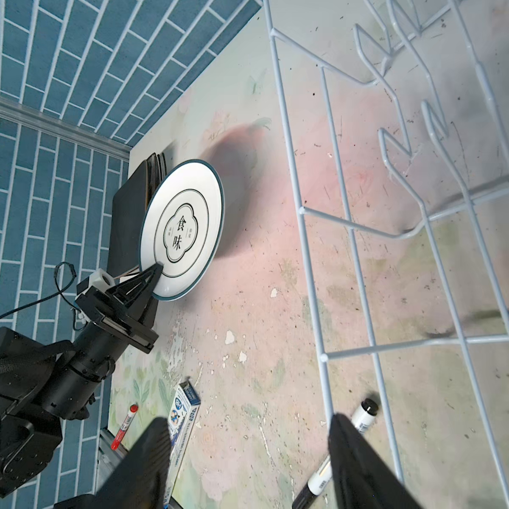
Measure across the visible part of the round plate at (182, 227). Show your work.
Actual size: about 17.4 cm
Edge pixels: (164, 300), (199, 160)
Size in the image = sqrt((199 - 164)^2 + (300 - 160)^2) = 144 px
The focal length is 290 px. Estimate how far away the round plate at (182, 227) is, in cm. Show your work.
Distance = focal length * actual size / size in the image = 290 * 17.4 / 144 = 35.0 cm
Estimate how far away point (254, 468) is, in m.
0.343
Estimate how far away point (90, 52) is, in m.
0.549
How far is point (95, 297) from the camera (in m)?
0.341
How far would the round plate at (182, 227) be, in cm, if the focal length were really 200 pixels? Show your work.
Distance = focal length * actual size / size in the image = 200 * 17.4 / 144 = 24.2 cm
